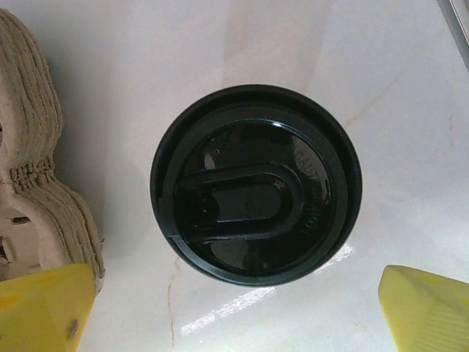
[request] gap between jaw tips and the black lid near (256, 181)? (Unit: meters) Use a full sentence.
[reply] From the end effector fingertips to the black lid near (256, 181) it is 0.036m.
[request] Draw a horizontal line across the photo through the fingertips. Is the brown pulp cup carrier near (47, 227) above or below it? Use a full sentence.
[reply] The brown pulp cup carrier near (47, 227) appears above the fingertips in the photo.
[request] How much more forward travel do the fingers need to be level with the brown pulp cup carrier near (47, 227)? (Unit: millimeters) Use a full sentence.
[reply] To be level with the brown pulp cup carrier near (47, 227), the gripper must still advance 66mm.
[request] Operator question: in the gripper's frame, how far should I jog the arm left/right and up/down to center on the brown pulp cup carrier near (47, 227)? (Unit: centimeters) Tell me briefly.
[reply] Move 11.1cm to the left and 3.0cm down.
